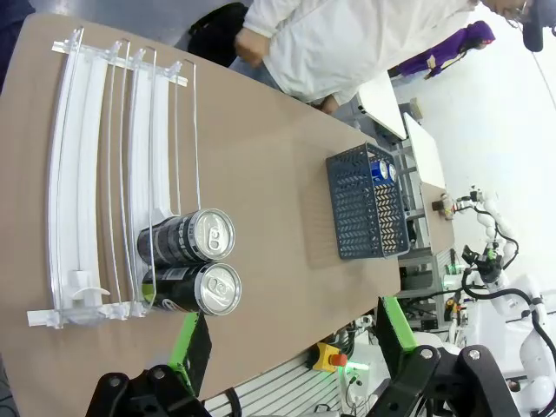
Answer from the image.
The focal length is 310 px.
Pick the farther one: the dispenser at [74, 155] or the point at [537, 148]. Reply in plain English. Farther: the point at [537, 148]
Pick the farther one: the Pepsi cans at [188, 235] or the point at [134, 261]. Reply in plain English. Farther: the point at [134, 261]
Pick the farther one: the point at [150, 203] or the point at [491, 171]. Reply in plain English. Farther: the point at [491, 171]
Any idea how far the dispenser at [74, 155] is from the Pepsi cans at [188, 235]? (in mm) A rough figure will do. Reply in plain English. It's about 201 millimeters.
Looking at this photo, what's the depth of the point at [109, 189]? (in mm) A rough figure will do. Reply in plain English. Around 373 millimeters.
